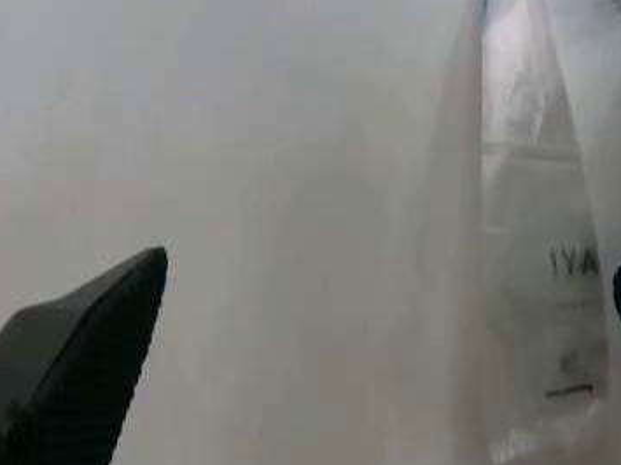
**Question:** camera to pixel (27, 350) distance pls
A) 89 mm
B) 162 mm
C) 294 mm
**Answer:** A

**Question:** Pixel (0, 233) — depth?
A) 610 mm
B) 422 mm
**Answer:** B

**Question:** Seen from the camera, which is farther off, pixel (32, 464) or pixel (502, 291)?
A) pixel (32, 464)
B) pixel (502, 291)
**Answer:** B

**Question:** Is the gap between the camera and pixel (397, 430) smaller than 960 mm?
A) Yes
B) No
**Answer:** A

**Question:** Depth reading at pixel (154, 458)?
A) 285 mm
B) 468 mm
**Answer:** B

**Question:** how far between pixel (27, 350) and pixel (32, 464)
A) 29 mm
B) 56 mm
C) 109 mm
D) 15 mm
**Answer:** D

**Question:** Depth to pixel (417, 250), please.
A) 234 mm
B) 444 mm
**Answer:** B

